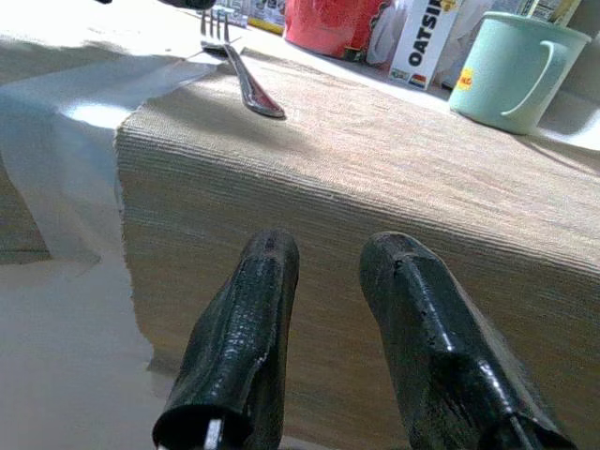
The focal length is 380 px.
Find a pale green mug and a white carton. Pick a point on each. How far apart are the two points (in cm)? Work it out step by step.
Pale green mug: pixel (521, 58), depth: about 30.3 cm
White carton: pixel (429, 21), depth: about 39.1 cm
Offset across the image: about 8.9 cm
Depth offset = 39.1 - 30.3 = 8.8 cm
Distance = sqrt(offset across the image^2 + depth offset^2) = sqrt(8.9^2 + 8.8^2) = 12.5 cm
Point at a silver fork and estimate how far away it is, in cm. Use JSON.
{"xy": [255, 97], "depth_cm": 21.1}
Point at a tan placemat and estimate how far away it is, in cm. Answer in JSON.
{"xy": [361, 163], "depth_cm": 17.3}
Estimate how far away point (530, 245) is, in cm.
14.7
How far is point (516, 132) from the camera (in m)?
0.330
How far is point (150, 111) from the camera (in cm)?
16.0
